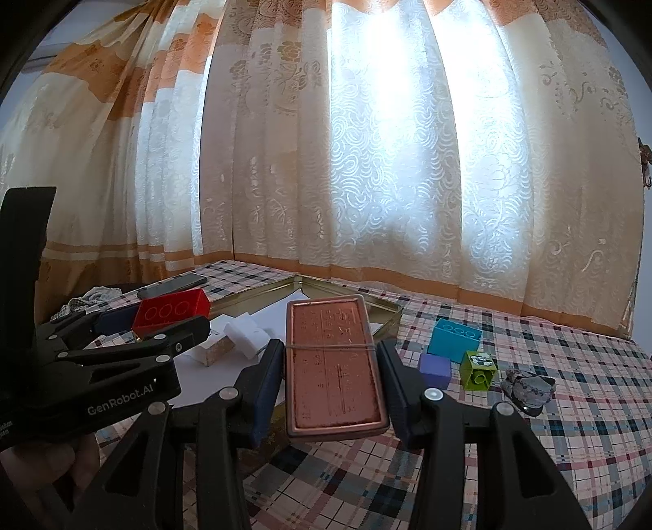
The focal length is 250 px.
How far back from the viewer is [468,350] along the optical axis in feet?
0.831

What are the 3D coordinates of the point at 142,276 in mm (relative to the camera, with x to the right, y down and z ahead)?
(-879, -21, 940)

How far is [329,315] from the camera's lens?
124 millimetres

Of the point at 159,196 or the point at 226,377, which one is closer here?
the point at 226,377

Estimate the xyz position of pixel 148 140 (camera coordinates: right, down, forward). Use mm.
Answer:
(-746, -581, 711)

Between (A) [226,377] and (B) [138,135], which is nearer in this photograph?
(A) [226,377]

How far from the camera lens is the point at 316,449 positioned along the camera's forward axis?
0.168m

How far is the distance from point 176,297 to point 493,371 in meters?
0.311

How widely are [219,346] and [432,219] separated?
0.403m

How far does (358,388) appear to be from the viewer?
97mm

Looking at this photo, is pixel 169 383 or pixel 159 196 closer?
pixel 169 383

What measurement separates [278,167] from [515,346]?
1.974 ft

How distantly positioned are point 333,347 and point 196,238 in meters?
0.724

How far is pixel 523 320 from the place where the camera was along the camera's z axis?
1.208 feet

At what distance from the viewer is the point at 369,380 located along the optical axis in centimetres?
10.0

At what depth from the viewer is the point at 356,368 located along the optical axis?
0.104 metres

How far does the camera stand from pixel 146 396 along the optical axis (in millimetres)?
76
